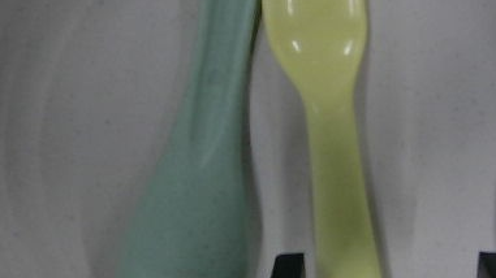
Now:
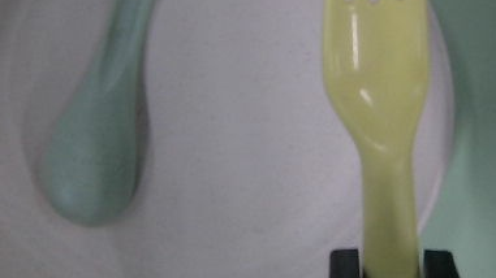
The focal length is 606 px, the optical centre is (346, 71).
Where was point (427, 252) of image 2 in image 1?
on the gripper
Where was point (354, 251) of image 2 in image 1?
on the gripper
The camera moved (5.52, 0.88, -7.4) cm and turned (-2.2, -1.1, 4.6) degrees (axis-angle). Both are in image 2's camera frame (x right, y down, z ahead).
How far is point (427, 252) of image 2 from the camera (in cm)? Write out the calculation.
Same point in image 1: it moves with the camera, so can't triangulate
Depth ≈ 15.5 cm
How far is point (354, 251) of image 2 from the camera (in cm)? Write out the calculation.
Same point in image 1: it moves with the camera, so can't triangulate
Depth ≈ 15.8 cm
